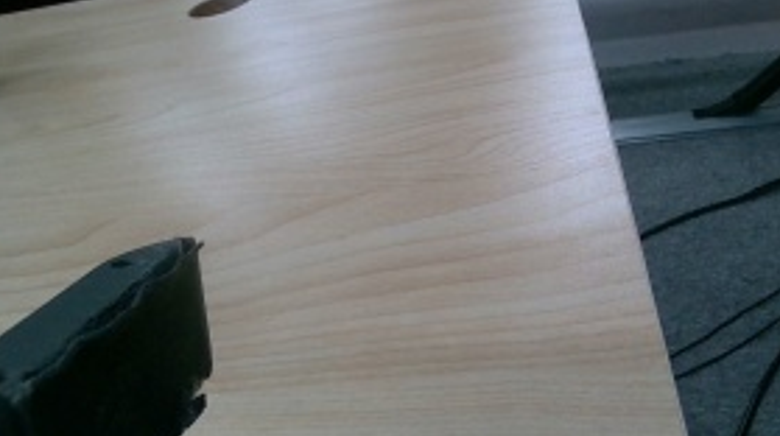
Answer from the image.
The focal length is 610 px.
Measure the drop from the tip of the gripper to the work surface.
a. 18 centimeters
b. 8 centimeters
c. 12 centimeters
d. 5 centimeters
d
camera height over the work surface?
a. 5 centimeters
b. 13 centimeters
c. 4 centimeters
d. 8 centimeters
b
